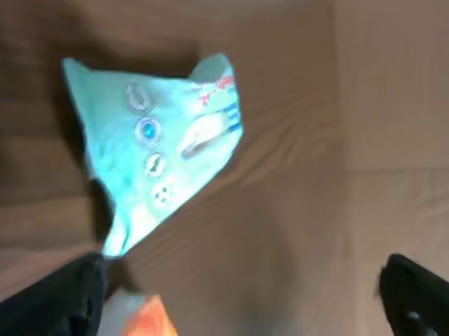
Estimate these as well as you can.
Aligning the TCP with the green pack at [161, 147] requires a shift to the left.
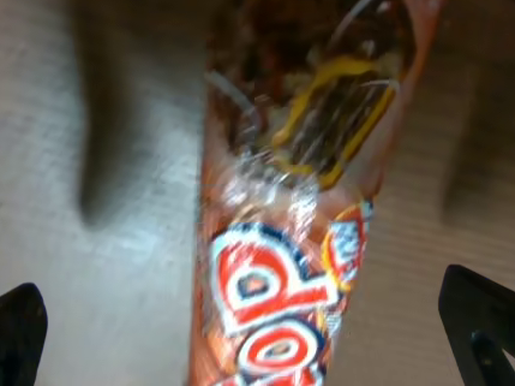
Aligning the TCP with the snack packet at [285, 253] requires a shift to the right.
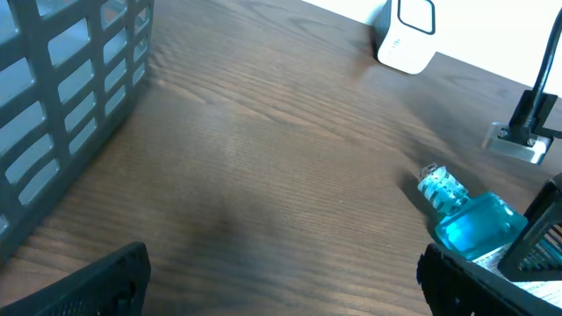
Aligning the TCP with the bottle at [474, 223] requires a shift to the right.
